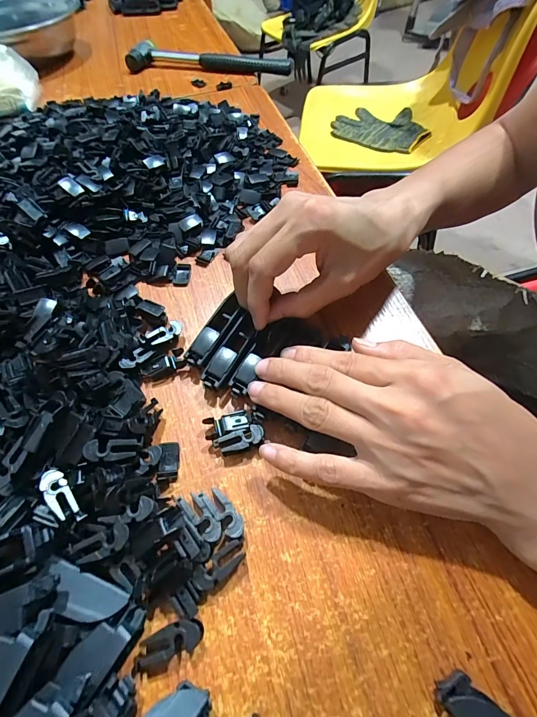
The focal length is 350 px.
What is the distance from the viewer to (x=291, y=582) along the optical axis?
7.30 inches

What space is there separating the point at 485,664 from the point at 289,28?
1853mm

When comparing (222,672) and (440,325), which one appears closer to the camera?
(222,672)

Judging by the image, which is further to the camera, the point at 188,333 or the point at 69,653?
the point at 188,333

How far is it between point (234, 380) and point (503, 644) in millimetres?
174

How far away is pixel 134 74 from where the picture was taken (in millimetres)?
459

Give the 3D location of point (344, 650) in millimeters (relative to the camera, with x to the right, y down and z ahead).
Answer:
(33, 128, 174)

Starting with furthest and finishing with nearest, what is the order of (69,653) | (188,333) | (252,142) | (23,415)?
(252,142), (188,333), (23,415), (69,653)

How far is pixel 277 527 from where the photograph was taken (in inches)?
7.70

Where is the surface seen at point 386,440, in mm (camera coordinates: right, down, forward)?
(53, 35, 167)

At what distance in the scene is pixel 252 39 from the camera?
6.295ft

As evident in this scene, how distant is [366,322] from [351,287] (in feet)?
0.180

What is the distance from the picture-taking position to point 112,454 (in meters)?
0.190

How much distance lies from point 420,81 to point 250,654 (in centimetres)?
104.3

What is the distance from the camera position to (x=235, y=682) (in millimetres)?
170

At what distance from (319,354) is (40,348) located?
18.2 cm

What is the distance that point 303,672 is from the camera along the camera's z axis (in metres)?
0.171

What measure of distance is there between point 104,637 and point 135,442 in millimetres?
82

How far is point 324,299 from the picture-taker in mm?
207

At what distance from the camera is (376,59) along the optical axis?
6.574 ft

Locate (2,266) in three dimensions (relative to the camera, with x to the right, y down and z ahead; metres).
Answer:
(-0.199, -0.070, 0.248)

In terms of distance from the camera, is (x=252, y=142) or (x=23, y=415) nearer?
(x=23, y=415)

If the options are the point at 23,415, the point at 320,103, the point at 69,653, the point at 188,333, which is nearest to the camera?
the point at 69,653
